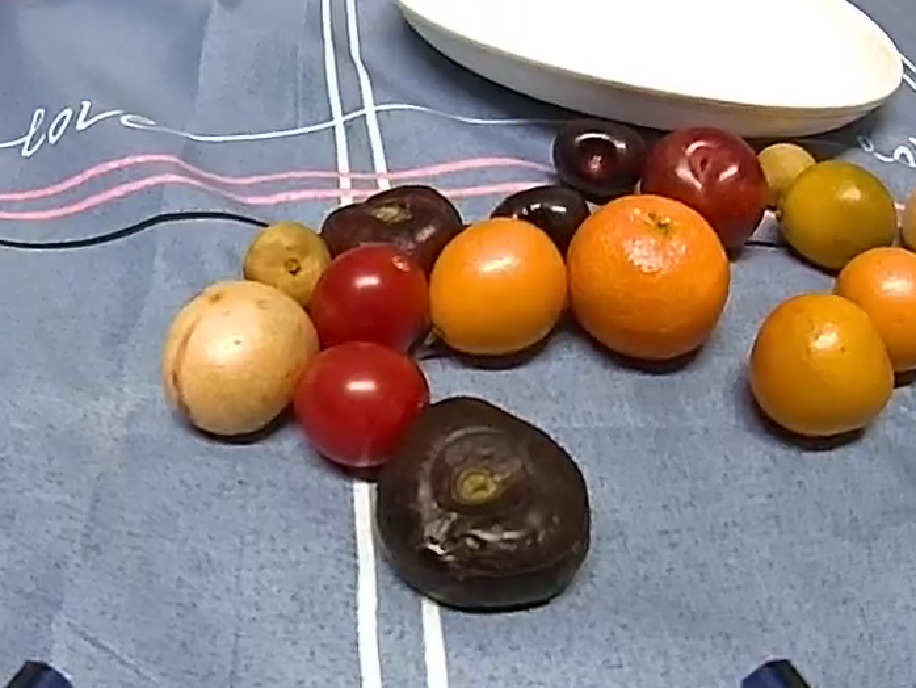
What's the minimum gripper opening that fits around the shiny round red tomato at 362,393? 2.7cm.
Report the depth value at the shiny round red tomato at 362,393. 18.0cm.
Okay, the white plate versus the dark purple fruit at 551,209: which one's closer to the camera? The dark purple fruit.
